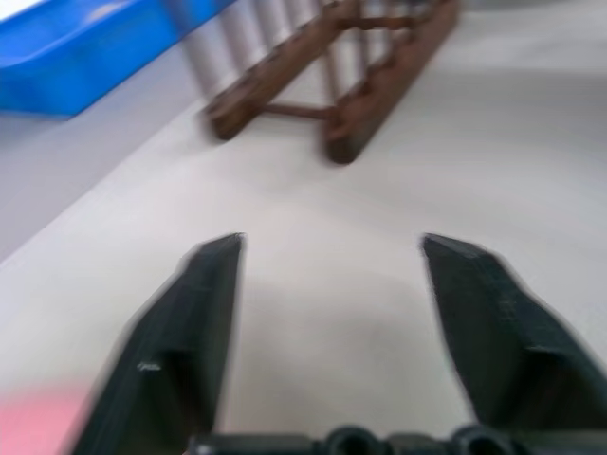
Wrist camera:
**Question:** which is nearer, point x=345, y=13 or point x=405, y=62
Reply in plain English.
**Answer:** Point x=405, y=62 is nearer.

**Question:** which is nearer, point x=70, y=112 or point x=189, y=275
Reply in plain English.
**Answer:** Point x=189, y=275 is nearer.

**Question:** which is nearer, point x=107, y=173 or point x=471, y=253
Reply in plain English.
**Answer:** Point x=471, y=253 is nearer.

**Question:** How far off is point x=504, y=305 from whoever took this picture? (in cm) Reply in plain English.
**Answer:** Around 6.8 centimetres.

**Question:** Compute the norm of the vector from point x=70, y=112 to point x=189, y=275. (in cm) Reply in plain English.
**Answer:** It comes to 40.5 centimetres.

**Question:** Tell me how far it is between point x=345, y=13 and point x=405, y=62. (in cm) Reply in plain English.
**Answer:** 9.4 centimetres or so.

